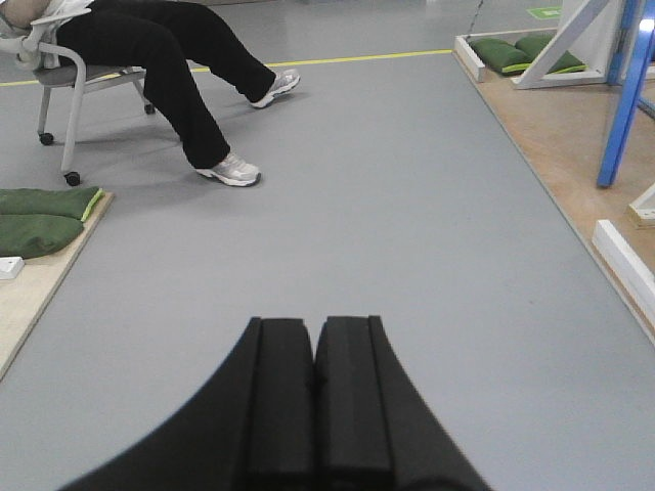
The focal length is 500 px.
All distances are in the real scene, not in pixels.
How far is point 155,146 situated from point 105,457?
1484 millimetres

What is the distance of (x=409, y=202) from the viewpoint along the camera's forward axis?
1739mm

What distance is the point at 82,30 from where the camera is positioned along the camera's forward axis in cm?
174.6

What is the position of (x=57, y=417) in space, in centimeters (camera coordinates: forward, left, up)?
(115.1, 58.1, -43.8)

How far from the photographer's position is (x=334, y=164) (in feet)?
6.564

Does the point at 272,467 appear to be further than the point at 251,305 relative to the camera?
No

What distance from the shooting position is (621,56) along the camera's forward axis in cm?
223.2

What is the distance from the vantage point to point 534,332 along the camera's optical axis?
1.231 meters

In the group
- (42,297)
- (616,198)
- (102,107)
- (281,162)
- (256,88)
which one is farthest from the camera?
(102,107)

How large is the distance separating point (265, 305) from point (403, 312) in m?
0.371

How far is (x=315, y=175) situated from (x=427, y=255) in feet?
2.030

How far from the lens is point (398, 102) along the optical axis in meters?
2.435

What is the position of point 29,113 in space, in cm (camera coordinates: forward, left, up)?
(269.2, 151.0, 58.3)

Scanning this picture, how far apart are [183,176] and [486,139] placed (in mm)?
1226

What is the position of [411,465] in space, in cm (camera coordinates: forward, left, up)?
(9.8, -1.8, -4.6)

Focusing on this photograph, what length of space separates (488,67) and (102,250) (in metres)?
2.076

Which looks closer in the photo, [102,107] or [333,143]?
[333,143]

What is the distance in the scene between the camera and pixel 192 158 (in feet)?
6.209

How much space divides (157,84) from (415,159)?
988 mm

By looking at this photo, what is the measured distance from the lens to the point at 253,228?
1.687 metres

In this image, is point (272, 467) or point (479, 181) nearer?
point (272, 467)

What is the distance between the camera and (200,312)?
1383mm

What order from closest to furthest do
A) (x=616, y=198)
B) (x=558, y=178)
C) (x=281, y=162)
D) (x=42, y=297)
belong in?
(x=42, y=297) → (x=616, y=198) → (x=558, y=178) → (x=281, y=162)
